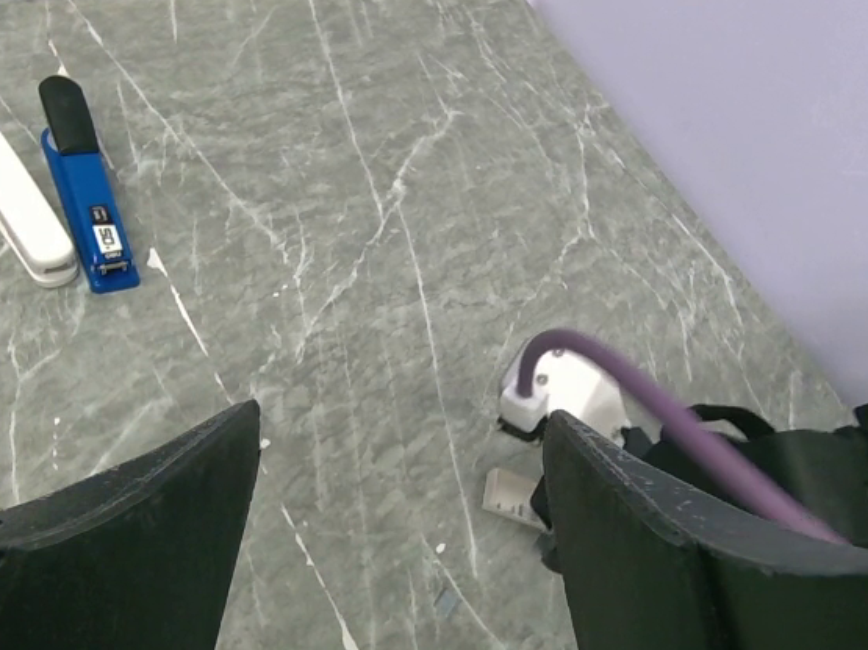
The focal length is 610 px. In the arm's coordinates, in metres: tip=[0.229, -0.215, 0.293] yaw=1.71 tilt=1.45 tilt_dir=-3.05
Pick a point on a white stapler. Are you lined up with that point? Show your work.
White stapler: at (14, 203)
Where the gripper would land if lowered straight down: (243, 603)
Offset right in the picture ≈ -0.188 m
Offset up in the picture ≈ 0.218 m
Picture right, in the arm's axes = (cos(yaw), sin(yaw)) = (cos(1.71), sin(1.71)) = (-0.139, 0.990)
Picture up, in the arm's axes = (-sin(yaw), cos(yaw)) = (-0.990, -0.139)
Move = offset right · picture right + offset up · picture up = -0.188 · (-0.139, 0.990) + 0.218 · (-0.990, -0.139) = (-0.190, -0.216) m
New position = tip + move = (0.229, -0.215) + (-0.190, -0.216) = (0.039, -0.431) m
Distance to move = √((-0.190)² + (-0.216)²) = 0.288 m
Lined up (within 0.02 m)? 0.288 ≥ 0.02, so no
